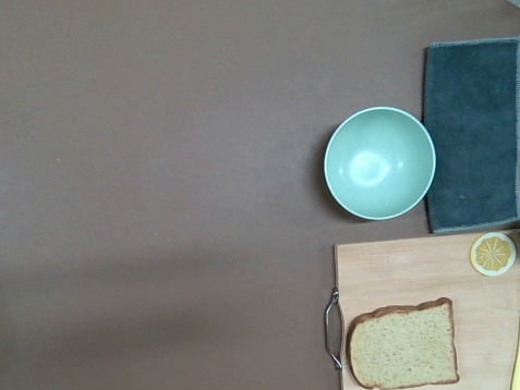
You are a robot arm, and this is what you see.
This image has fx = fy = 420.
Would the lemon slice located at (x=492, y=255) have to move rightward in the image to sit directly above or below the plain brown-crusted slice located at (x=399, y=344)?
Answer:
no
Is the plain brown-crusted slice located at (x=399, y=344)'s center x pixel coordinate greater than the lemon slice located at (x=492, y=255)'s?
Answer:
no
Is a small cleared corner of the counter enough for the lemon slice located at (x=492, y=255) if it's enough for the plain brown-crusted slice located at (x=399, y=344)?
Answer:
yes
